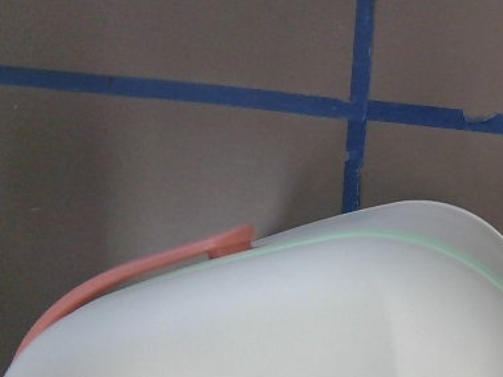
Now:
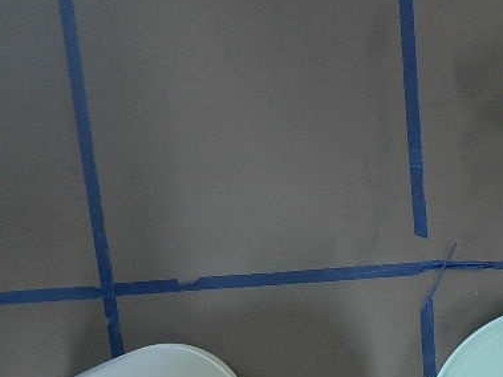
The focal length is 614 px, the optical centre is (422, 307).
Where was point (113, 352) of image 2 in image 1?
[345, 202]
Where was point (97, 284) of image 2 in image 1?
[345, 97]
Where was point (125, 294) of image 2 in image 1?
[382, 119]
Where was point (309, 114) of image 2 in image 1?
out of view
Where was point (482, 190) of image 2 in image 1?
out of view
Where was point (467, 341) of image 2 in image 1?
out of view
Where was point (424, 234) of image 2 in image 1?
out of view
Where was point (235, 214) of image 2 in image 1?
out of view
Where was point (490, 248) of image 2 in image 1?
out of view
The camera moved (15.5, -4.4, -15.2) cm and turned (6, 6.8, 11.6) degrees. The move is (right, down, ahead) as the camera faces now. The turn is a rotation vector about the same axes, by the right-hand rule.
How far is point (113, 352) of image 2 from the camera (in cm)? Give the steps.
Match in image 1: (345, 202)
Lens distortion: small
Without the rotation = (345, 202) rotated by (-6, -6.8, -11.6) degrees = (258, 290)
Disparity in x = 258 - 113 = 145 px
Pixels from centre = 258 - 422 = -164 px
Depth = (focal length · move right - pixels from centre · move ahead) / disparity = (614 · 15.5 - (-164) · (-15.2)) / 145 = (9517 - 2492.8) / 145 = 7024.2 / 145 = 48.4 cm
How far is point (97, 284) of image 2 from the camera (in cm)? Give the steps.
Match in image 1: (345, 97)
Lens distortion: small
Without the rotation = (345, 97) rotated by (-6, -6.8, -11.6) degrees = (239, 189)
Disparity in x = 239 - 97 = 142 px
Pixels from centre = 239 - 422 = -183 px
Depth = (focal length · move right - pixels from centre · move ahead) / disparity = (614 · 15.5 - (-183) · (-15.2)) / 142 = (9517 - 2781.6) / 142 = 6735.4 / 142 = 47.4 cm
